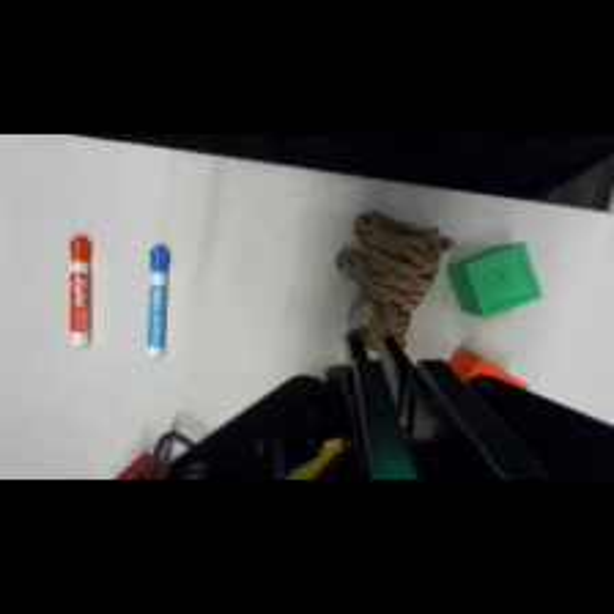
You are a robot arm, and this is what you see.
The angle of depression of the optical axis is 84 degrees.
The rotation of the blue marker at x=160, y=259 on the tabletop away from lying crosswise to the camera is 85 degrees.
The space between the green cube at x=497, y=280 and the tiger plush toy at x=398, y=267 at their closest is 0.8 inches.
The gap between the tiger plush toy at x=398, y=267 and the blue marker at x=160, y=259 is 7.4 inches.
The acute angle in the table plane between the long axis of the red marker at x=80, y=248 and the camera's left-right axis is 87 degrees.
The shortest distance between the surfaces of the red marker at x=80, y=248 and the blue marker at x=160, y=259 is 2.9 inches.
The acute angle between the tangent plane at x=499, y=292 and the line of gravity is 87 degrees.
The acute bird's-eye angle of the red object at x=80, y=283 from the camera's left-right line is 86 degrees.
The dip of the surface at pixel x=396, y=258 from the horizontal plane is 25 degrees.
